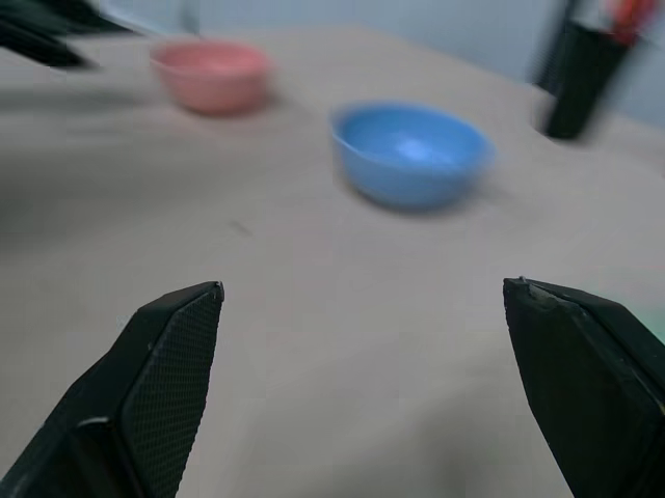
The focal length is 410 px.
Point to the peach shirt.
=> This image doesn't seem to have a peach shirt in it.
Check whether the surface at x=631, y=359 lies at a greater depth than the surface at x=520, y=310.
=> no
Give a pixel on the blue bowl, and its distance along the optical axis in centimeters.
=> x=409, y=154, 39.1 cm
